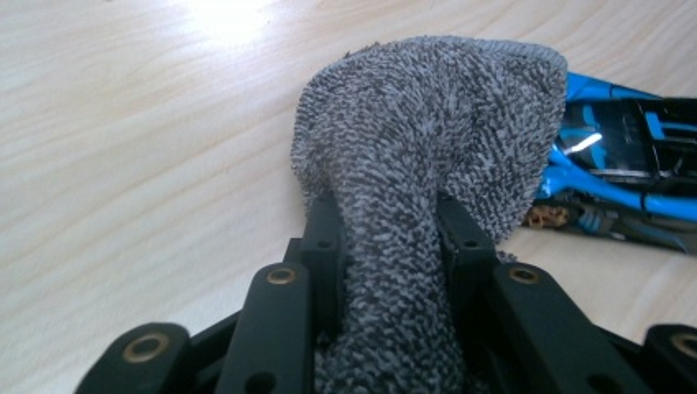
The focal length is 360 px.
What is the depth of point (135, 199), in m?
0.12
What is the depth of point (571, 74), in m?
0.15
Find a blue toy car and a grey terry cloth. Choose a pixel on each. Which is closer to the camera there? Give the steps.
Blue toy car: at (618, 186), depth ≈ 12.9 cm
Grey terry cloth: at (429, 114), depth ≈ 8.7 cm
Comparison: 8.7 < 12.9
Closer to the camera: grey terry cloth
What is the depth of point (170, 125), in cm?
14.0
